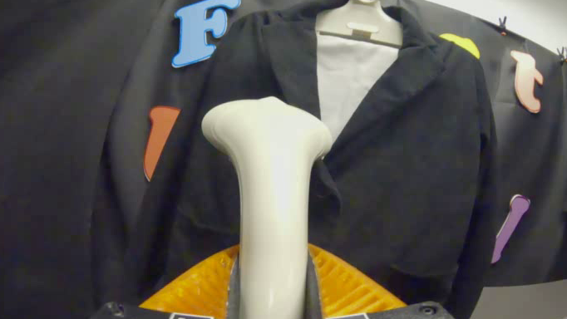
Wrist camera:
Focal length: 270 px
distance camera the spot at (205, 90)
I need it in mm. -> It's about 324 mm away.
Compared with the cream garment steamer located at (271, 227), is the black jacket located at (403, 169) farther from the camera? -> Yes.
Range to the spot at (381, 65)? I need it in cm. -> Looks like 29.9 cm.
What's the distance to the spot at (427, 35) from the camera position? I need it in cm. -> It's about 29.8 cm away.
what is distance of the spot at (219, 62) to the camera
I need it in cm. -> Estimated at 33.0 cm.
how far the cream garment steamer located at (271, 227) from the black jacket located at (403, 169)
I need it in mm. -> That's roughly 195 mm.
